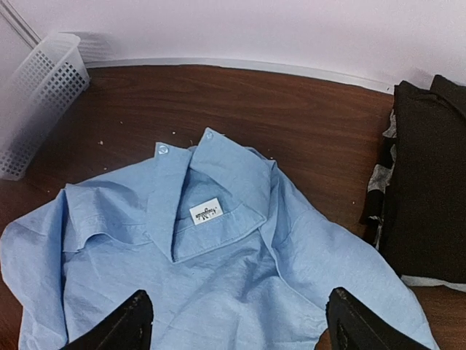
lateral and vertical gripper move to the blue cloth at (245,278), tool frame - 1 centimetre right, 9 centimetres down
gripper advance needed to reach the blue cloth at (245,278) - 10 centimetres
